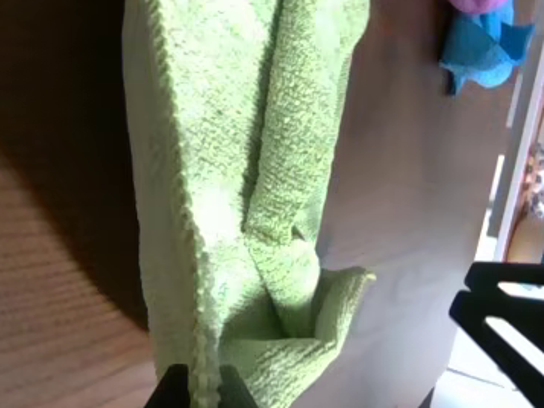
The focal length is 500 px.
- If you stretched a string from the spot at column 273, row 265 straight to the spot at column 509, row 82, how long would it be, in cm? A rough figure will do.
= 72
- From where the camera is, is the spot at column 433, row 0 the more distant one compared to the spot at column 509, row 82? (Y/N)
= N
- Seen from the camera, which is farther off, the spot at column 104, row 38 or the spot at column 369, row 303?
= spot at column 369, row 303
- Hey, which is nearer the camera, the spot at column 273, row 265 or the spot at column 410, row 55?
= spot at column 273, row 265
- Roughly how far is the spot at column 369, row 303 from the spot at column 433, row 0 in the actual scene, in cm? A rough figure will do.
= 26
